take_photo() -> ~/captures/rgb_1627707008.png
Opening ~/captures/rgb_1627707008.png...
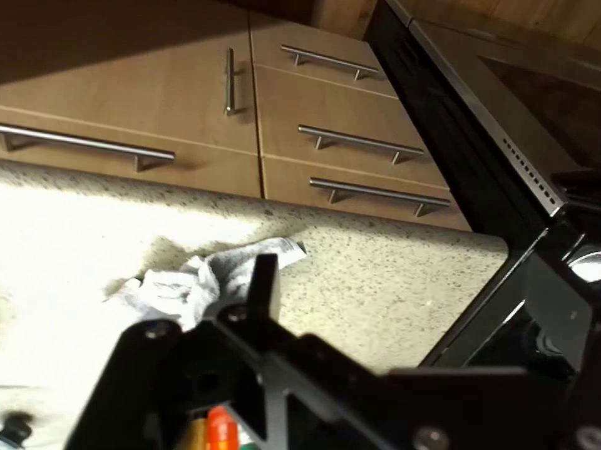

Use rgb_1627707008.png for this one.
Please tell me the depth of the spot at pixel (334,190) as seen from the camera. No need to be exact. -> About 23 inches.
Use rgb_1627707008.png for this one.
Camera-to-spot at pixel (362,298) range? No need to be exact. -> About 23 inches.
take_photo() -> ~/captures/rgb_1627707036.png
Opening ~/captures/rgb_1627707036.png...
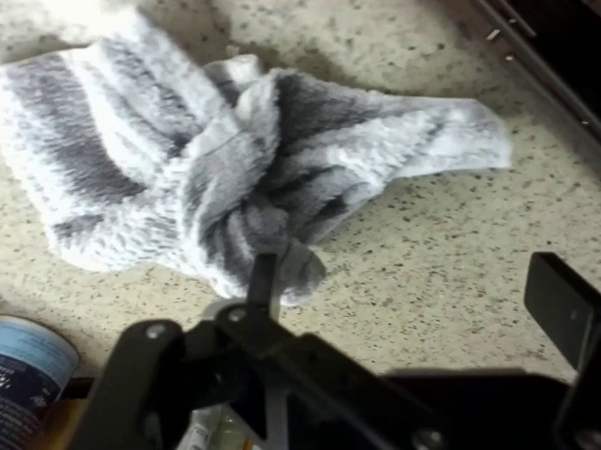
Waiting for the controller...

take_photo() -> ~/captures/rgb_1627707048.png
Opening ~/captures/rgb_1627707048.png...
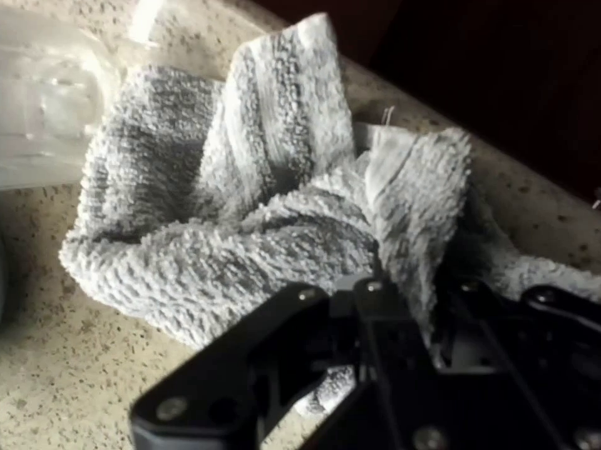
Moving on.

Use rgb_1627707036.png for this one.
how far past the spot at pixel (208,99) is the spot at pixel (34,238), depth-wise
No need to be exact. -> About 4 inches.
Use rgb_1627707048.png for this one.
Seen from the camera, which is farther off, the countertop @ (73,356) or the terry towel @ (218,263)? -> The countertop.
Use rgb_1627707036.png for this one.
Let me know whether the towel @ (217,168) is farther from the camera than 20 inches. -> Nope.
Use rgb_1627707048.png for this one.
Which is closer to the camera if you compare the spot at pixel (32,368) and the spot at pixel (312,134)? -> The spot at pixel (312,134).
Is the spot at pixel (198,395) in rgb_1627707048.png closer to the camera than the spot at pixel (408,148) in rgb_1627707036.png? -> Yep.
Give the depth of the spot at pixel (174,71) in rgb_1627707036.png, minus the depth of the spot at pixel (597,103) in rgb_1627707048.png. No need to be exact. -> -23 inches.
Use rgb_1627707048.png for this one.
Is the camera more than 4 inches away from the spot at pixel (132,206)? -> Yep.
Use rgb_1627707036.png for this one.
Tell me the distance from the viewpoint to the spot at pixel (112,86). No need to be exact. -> About 7 inches.
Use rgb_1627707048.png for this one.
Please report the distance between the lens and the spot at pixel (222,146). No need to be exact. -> About 7 inches.
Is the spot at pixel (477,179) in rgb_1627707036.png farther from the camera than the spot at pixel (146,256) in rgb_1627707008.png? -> Nope.
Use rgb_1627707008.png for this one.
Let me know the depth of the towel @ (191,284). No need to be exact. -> About 20 inches.
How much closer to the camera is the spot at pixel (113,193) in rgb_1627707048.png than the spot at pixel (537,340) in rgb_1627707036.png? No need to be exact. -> 5 inches.
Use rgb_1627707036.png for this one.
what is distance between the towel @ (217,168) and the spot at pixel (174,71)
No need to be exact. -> About 2 inches.
